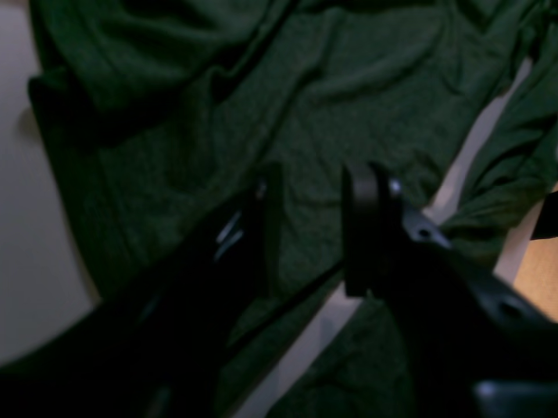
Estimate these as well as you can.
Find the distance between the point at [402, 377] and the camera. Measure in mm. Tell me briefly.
Estimated at 171 millimetres.
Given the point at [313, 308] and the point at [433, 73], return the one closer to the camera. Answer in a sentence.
The point at [313, 308] is nearer.
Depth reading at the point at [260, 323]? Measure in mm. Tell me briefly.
166 millimetres, roughly.
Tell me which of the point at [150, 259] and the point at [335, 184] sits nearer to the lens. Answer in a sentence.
It's the point at [150, 259].
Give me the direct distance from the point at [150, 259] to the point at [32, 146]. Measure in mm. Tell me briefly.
About 73 millimetres apart.
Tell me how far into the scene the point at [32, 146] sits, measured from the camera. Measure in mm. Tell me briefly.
Close to 158 millimetres.
